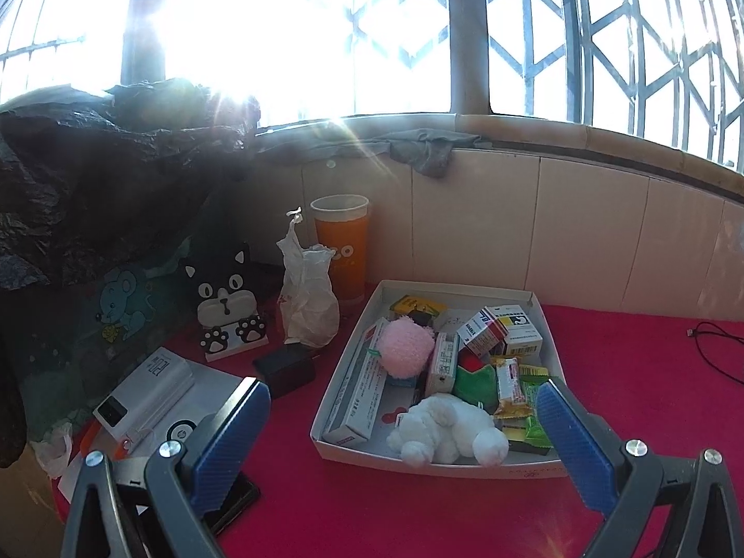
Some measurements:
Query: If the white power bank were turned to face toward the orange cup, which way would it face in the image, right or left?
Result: right
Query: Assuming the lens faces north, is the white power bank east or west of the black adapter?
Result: west
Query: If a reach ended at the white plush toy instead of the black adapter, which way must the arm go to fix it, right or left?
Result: left
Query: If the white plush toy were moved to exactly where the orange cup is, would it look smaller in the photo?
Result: yes
